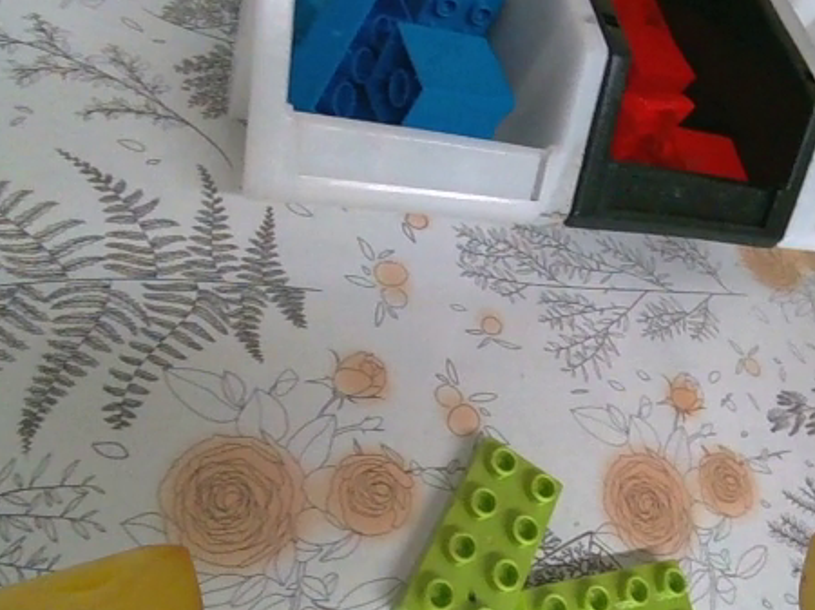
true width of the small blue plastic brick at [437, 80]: 49 mm
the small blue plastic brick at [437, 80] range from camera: 238 mm
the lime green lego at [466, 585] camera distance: 209 mm
